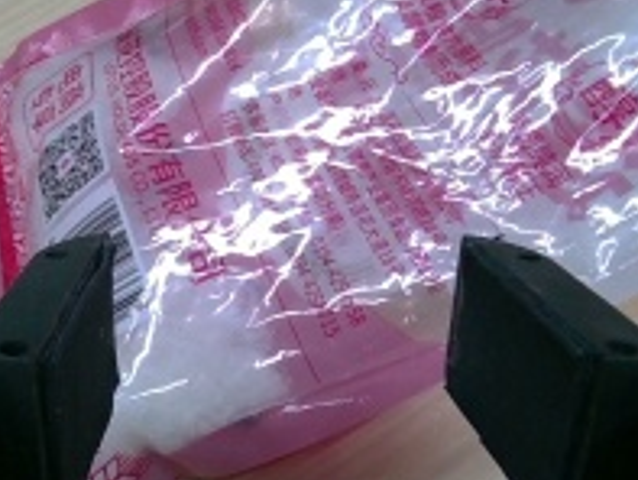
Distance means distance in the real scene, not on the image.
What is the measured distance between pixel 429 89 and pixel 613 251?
5.0cm

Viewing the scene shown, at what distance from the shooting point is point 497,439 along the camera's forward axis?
3.48 inches

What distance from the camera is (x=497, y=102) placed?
0.151 metres

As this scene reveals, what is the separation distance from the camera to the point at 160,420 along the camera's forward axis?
137 millimetres

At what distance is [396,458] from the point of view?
14.9 centimetres

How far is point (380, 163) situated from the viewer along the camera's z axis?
0.493ft

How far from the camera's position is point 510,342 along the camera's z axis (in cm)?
8.3

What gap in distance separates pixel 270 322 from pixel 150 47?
3.07 inches

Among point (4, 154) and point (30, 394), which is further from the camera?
point (4, 154)

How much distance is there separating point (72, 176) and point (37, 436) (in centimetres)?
10.2

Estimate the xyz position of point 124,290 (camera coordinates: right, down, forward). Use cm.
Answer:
(-4.1, 1.0, 14.3)

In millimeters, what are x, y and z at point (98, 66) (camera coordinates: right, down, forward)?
(-57, -44, 179)

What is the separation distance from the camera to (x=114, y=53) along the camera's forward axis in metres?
0.179

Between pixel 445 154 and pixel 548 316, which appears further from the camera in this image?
pixel 445 154

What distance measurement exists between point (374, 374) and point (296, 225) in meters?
0.034

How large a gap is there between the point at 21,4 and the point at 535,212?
200mm

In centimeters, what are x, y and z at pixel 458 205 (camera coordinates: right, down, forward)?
(2.7, -0.6, 14.5)

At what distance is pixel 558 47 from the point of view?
153 mm

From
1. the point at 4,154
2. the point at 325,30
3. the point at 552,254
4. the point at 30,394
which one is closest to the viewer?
the point at 30,394

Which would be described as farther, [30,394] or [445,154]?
[445,154]

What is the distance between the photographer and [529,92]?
0.150 meters

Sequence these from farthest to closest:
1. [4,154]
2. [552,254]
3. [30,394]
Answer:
[4,154] → [552,254] → [30,394]

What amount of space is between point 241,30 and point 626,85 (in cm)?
8.2
